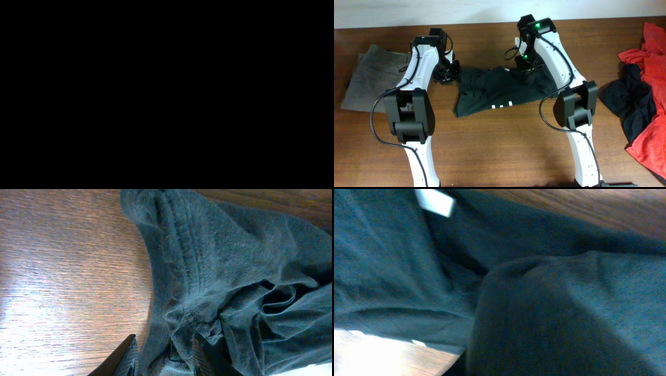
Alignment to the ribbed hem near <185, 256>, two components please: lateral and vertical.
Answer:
right 12 mm, up 41 mm
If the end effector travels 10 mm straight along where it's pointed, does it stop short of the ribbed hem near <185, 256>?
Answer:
yes
